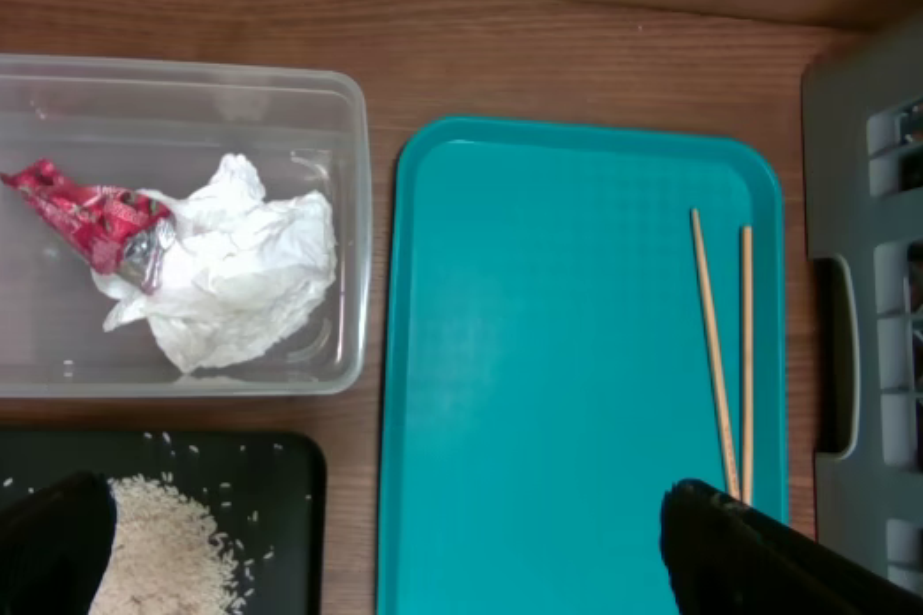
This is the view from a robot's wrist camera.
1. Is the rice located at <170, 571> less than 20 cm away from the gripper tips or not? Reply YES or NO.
NO.
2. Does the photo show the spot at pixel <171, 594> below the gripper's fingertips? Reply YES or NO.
YES.
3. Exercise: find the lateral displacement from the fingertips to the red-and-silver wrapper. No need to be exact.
Left: 17 cm.
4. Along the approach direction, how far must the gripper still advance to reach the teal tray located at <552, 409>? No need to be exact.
Around 28 cm.
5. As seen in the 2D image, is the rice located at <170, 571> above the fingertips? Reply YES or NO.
NO.
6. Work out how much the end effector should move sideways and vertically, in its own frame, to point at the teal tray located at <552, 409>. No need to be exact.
Right: 12 cm, down: 19 cm.
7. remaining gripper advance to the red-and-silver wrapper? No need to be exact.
Around 27 cm.
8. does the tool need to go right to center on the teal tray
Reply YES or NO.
YES.
